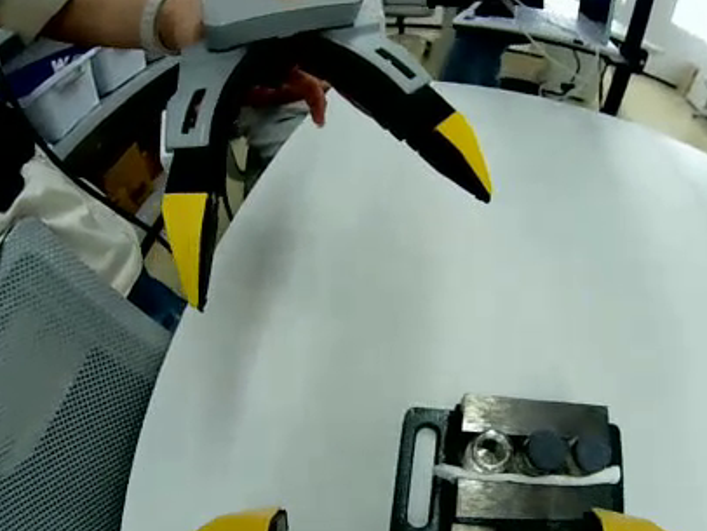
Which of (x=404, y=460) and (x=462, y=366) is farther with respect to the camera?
(x=462, y=366)

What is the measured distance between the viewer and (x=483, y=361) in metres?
0.218

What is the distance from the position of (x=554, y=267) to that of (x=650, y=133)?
0.430m

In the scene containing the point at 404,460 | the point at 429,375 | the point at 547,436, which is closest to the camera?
the point at 547,436

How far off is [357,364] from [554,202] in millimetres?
243

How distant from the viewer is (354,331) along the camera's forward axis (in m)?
0.244

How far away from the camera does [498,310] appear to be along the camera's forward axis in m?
0.242

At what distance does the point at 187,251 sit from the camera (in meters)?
0.142

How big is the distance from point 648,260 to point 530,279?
136 millimetres

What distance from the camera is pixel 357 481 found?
180mm

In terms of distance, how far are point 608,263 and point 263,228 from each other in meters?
0.302

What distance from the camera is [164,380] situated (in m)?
0.239

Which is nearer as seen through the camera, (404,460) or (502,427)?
(502,427)

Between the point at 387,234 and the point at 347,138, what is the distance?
0.566 ft

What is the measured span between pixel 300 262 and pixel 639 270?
0.292 metres

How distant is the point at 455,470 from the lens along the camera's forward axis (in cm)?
14.0

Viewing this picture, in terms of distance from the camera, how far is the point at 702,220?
0.974 ft

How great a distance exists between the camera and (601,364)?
204 mm

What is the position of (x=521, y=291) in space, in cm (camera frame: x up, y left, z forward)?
(-1.7, -12.3, 25.1)

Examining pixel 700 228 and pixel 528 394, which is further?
pixel 700 228

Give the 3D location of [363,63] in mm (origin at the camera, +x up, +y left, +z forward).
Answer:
(107, 0, 174)

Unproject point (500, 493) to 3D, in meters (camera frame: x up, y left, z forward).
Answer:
(-0.098, -0.062, 0.128)

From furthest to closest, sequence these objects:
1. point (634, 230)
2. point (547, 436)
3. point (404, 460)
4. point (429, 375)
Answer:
point (634, 230)
point (429, 375)
point (404, 460)
point (547, 436)
